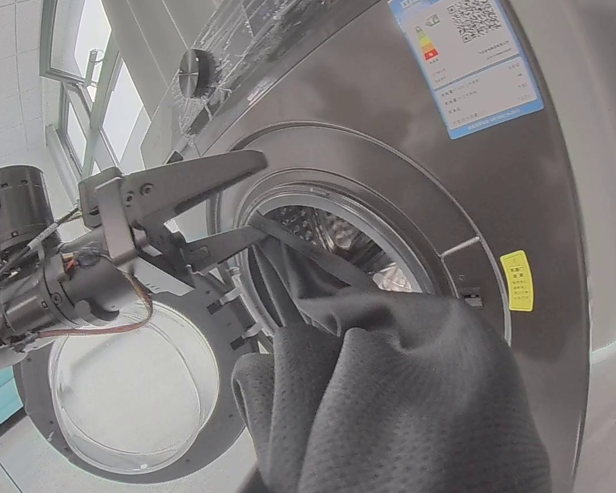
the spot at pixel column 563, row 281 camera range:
179 mm
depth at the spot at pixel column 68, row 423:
374 mm
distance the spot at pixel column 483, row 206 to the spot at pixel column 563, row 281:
85 mm
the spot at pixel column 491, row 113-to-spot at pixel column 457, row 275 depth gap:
77 mm
